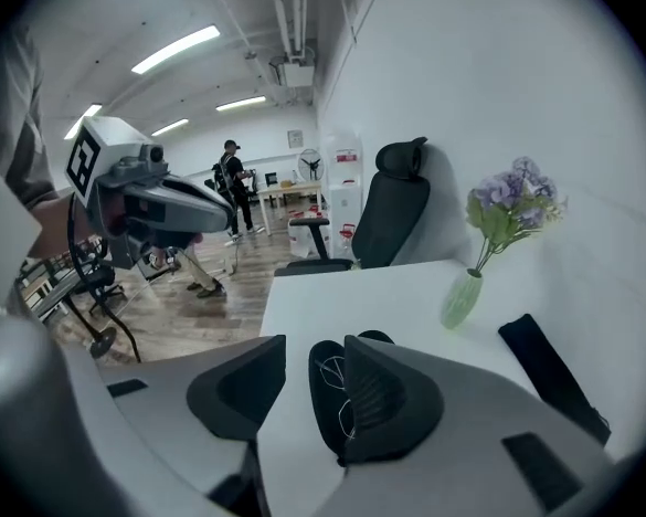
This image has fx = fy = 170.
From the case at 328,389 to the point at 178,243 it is 276 mm.
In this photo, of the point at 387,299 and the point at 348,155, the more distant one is the point at 348,155.
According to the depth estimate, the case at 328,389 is 195 mm from the camera.
